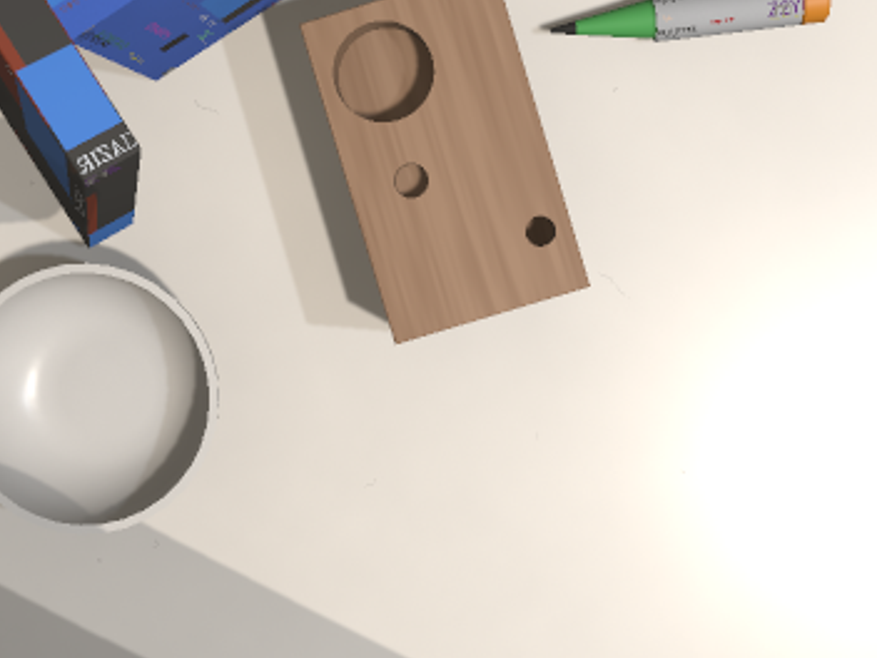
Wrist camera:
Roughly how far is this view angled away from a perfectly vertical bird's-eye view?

Approximately 5 deg

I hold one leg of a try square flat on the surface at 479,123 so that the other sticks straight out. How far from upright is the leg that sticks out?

Approximately 0 deg

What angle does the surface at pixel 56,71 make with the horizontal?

Approximately 21 deg

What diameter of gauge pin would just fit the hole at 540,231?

Approximately 1cm

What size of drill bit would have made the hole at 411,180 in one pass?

Approximately 1cm

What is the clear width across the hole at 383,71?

Approximately 3cm

